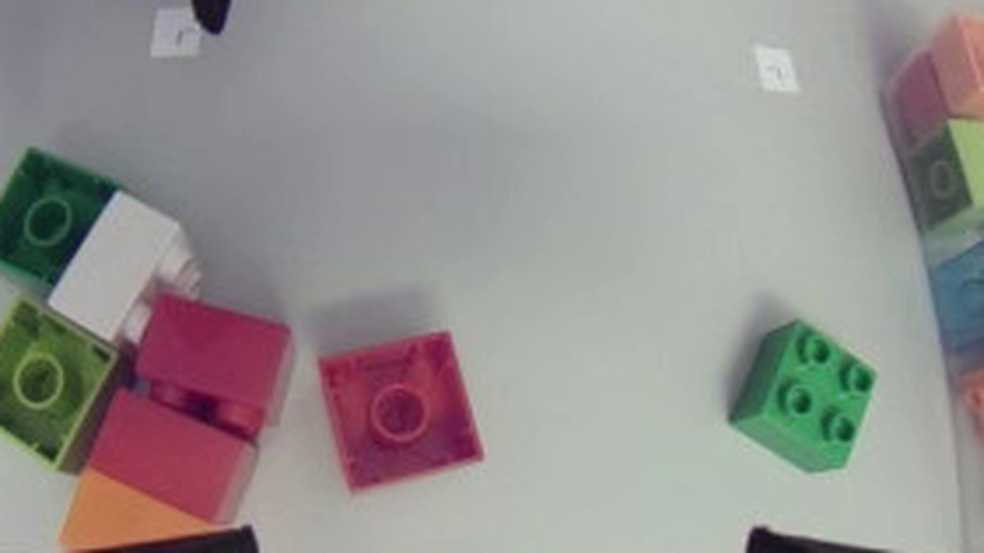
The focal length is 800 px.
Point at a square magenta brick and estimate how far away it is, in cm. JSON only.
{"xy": [407, 435], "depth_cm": 17.9}
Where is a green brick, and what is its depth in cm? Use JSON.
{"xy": [803, 400], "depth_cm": 20.6}
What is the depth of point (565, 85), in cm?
23.6
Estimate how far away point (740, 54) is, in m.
0.256
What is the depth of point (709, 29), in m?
0.255
